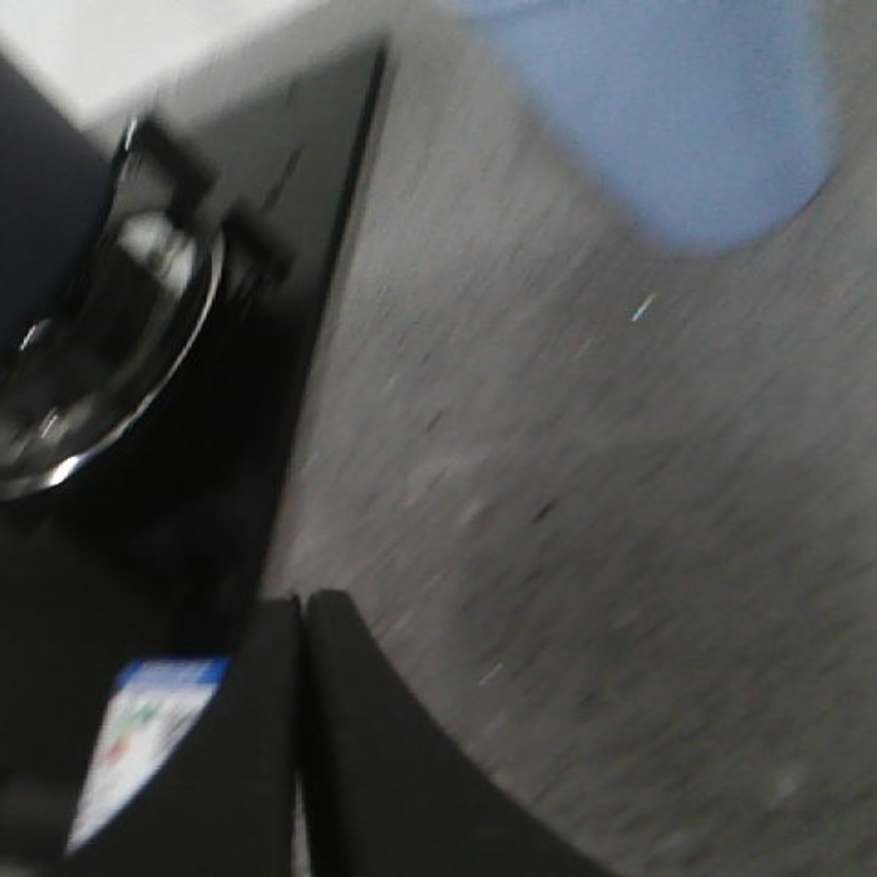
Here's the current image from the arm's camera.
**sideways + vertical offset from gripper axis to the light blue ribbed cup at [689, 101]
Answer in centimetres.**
right: 9.1 centimetres, then up: 6.6 centimetres

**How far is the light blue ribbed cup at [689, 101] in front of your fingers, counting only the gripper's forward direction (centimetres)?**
12.5 centimetres

